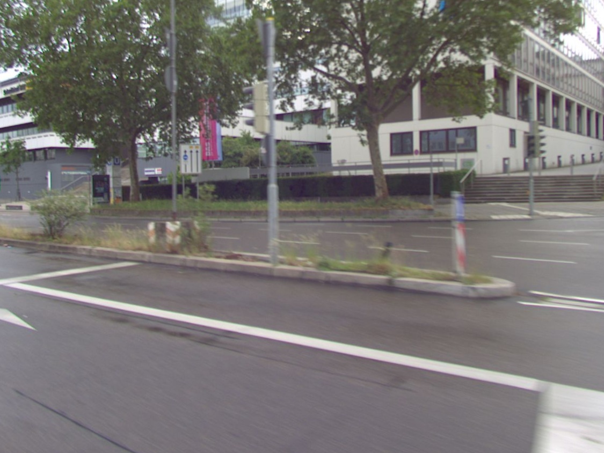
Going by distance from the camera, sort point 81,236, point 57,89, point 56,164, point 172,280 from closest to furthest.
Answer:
point 172,280 → point 81,236 → point 57,89 → point 56,164

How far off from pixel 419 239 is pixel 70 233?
1033 cm

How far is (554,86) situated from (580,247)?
40.8 meters

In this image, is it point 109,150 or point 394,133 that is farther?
point 394,133

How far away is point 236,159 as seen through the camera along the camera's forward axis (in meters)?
46.6

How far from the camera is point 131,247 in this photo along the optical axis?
12093mm

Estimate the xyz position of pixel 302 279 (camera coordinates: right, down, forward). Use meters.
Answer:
(-0.01, 0.85, 9.04)

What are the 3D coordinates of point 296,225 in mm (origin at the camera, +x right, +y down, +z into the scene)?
(-295, -43, 24436)

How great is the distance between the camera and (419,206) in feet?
94.9

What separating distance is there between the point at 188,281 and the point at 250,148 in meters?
40.0

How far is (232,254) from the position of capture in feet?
46.0

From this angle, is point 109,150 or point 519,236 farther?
point 109,150

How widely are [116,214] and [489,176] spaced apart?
2421 cm

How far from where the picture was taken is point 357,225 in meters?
23.5

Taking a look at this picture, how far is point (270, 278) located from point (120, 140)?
27921 millimetres

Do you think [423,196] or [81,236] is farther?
[423,196]

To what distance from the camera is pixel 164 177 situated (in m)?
57.8

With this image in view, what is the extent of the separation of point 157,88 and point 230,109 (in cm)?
489

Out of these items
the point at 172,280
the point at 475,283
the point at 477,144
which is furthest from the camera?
the point at 477,144

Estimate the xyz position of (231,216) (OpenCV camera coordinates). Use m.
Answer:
(-3.55, -0.48, 26.66)

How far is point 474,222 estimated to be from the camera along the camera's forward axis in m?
23.0

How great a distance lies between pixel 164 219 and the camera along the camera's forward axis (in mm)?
29105

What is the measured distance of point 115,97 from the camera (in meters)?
28.2
